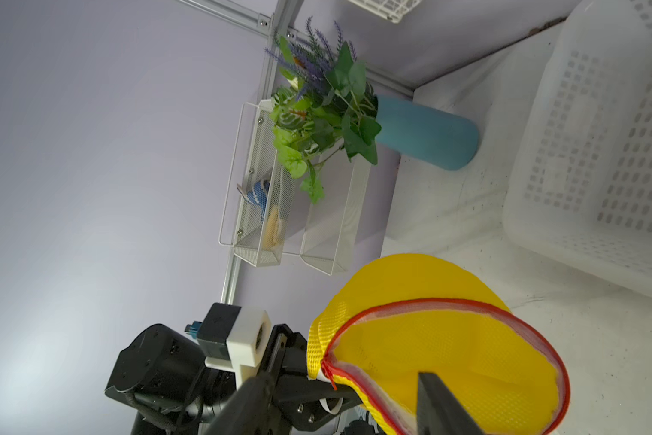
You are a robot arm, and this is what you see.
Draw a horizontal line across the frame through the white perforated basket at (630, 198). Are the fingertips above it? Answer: No.
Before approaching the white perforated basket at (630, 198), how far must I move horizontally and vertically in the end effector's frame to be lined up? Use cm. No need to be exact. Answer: Go 33 cm right and 3 cm down.
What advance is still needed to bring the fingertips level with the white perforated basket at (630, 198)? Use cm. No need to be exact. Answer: That'd be 25 cm.
